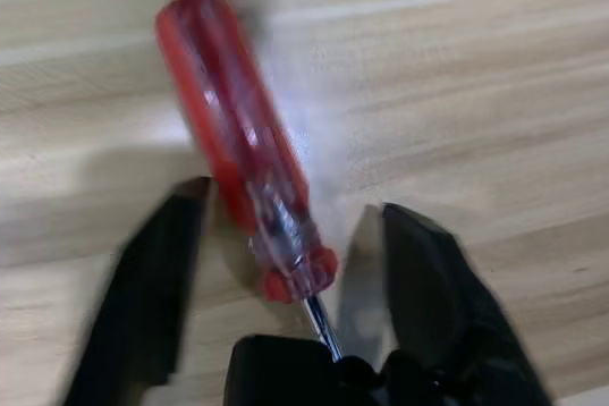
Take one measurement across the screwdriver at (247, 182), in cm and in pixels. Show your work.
Actual span ≈ 2.1 cm
Edge pixels: (221, 194), (297, 162)
Span in the image = sqrt((297 - 221)^2 + (194 - 162)^2) = 82 px
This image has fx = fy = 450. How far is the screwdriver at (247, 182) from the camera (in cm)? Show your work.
Depth = focal length * actual span / span in the image = 450 * 2.1 / 82 = 11.5 cm
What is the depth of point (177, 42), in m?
0.11
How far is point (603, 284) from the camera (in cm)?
14.3
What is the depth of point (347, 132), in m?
0.14
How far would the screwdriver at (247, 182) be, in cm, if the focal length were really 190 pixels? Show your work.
Depth = focal length * actual span / span in the image = 190 * 2.1 / 82 = 4.9 cm
